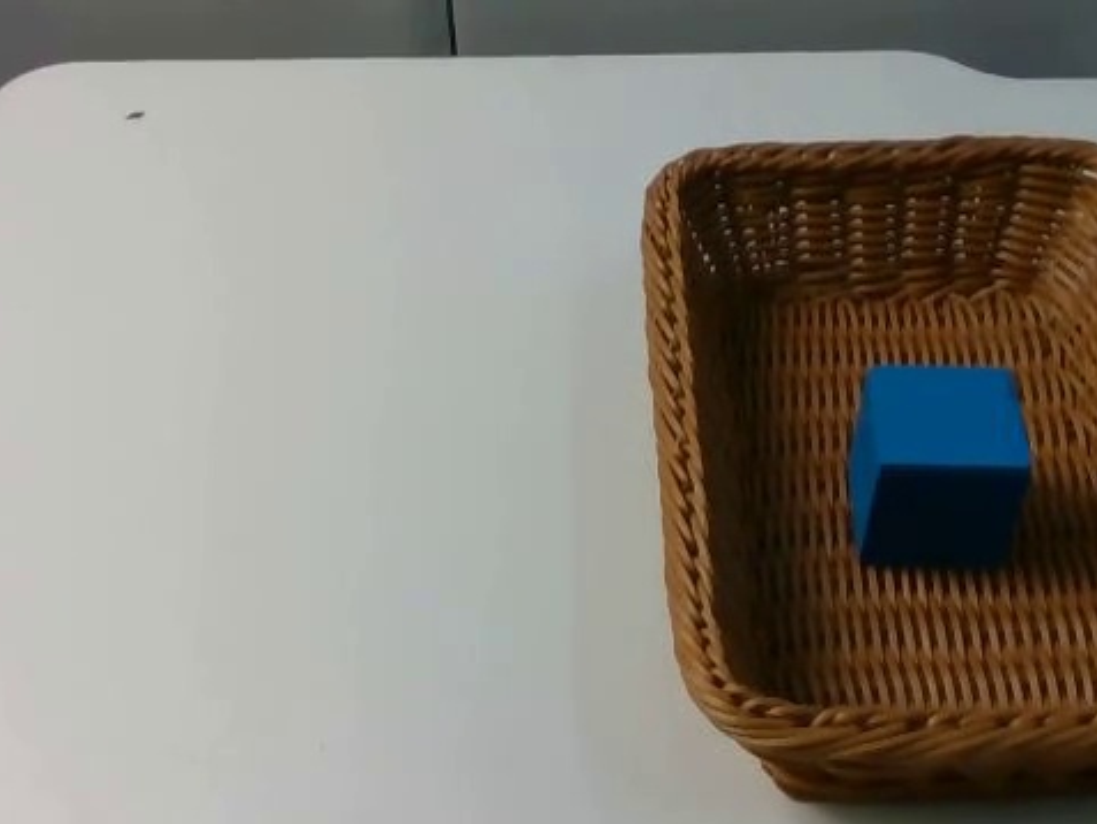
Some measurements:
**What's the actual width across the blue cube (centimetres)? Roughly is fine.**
6

